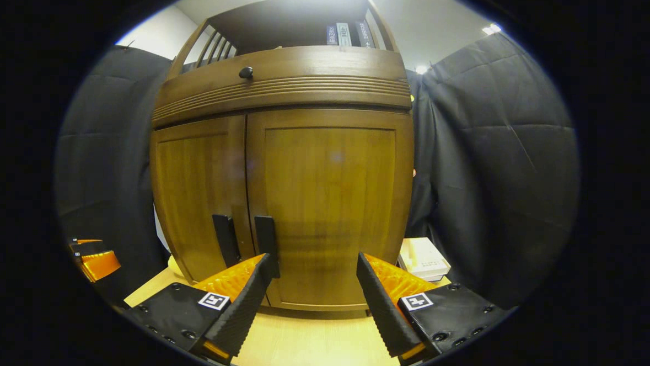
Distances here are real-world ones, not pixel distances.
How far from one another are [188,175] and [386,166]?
0.367m

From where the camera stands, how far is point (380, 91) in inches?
9.32

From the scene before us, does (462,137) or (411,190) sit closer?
(411,190)

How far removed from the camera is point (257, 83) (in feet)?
0.794

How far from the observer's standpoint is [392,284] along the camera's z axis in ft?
0.296

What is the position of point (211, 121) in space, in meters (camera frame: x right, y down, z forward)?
(-0.206, -0.129, 0.257)

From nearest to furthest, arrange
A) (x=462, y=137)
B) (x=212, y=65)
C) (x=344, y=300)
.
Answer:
(x=212, y=65), (x=344, y=300), (x=462, y=137)

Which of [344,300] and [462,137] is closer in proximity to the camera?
[344,300]

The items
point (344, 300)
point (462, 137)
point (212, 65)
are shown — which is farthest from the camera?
point (462, 137)

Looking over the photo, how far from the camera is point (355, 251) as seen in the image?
29.5cm

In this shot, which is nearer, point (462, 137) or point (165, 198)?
point (165, 198)

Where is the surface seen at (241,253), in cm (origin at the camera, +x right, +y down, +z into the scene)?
(-16.7, 16.2, 30.3)

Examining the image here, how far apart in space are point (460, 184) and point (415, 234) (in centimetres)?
45.0

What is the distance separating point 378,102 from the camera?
24.0 centimetres

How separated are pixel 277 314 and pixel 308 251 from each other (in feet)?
1.183

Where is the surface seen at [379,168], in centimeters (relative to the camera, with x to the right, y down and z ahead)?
(8.5, -2.5, 26.4)

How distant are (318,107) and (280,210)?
197mm

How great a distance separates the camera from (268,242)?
26.4 cm

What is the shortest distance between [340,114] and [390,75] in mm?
124

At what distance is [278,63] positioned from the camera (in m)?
0.234

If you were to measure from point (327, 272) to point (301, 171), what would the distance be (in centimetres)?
22.9

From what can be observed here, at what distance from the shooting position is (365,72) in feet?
0.761

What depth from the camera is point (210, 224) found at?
294mm
